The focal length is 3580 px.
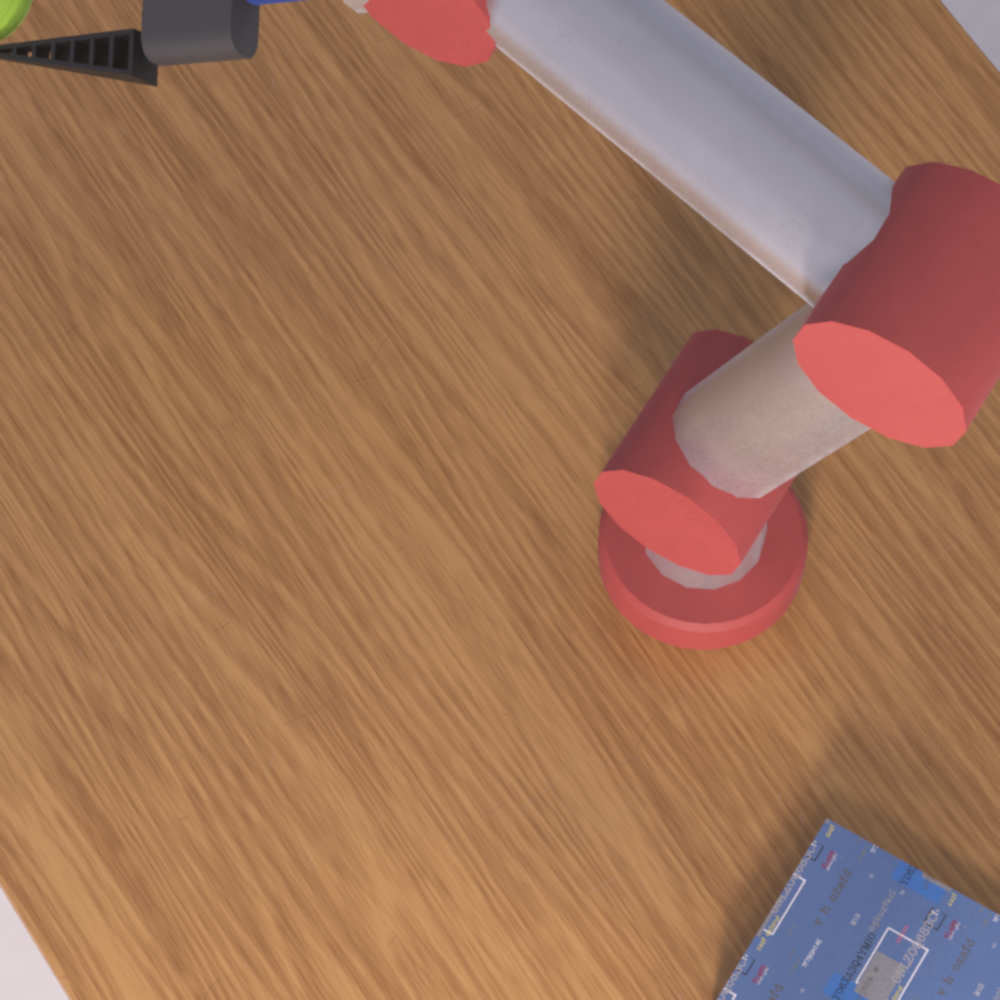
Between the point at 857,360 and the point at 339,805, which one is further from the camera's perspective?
the point at 339,805

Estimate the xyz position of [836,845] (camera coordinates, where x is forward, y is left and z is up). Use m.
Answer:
(2.128, -0.200, -0.206)

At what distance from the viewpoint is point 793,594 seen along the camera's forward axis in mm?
2204

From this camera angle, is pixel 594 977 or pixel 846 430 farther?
pixel 594 977

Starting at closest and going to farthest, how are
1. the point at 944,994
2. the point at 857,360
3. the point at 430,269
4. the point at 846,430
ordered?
the point at 857,360 → the point at 846,430 → the point at 944,994 → the point at 430,269

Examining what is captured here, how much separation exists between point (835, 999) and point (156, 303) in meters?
0.634

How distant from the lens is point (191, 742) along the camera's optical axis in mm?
2184

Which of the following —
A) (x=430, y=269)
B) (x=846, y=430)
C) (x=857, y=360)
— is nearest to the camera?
(x=857, y=360)

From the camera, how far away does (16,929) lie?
2.891 m

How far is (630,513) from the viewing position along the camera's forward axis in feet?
6.884

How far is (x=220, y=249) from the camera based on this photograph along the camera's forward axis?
2.331 meters

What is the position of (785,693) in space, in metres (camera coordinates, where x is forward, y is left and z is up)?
(2.195, -0.175, -0.119)

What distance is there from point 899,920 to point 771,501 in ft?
0.856

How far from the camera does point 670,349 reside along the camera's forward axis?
2297mm

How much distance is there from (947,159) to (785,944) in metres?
0.563

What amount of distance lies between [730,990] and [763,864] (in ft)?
0.302

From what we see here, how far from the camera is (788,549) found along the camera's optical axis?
2198mm

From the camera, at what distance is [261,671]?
7.229 feet

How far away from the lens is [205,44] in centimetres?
202.8

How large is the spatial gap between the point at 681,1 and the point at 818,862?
0.625m

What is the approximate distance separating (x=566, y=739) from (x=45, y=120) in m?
0.558

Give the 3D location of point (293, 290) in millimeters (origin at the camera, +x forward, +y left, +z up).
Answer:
(2317, 134, 136)
